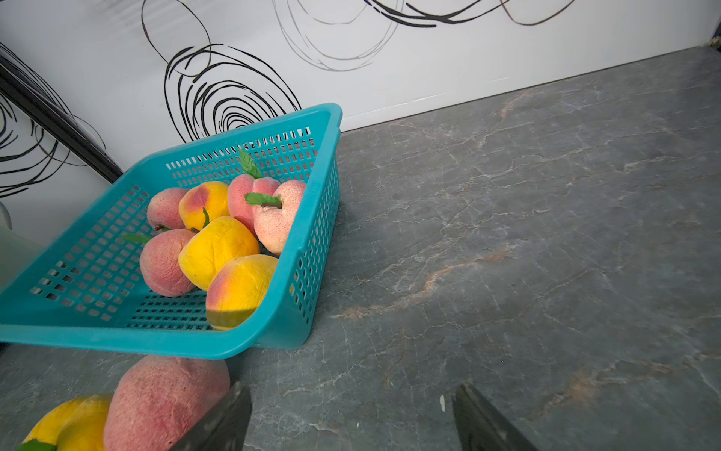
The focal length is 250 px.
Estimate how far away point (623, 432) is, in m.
0.14
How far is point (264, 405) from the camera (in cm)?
21.2
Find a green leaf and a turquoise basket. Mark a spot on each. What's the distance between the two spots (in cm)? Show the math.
Green leaf: at (249, 165), depth ~ 31.9 cm
Turquoise basket: at (81, 299), depth ~ 30.8 cm
Difference across the image ~ 25.5 cm
Depth difference = 31.9 - 30.8 = 1.1 cm
Distance = sqrt(difference across the image**2 + depth difference**2) = sqrt(25.5**2 + 1.1**2) = 25.5 cm
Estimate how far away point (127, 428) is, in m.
0.17
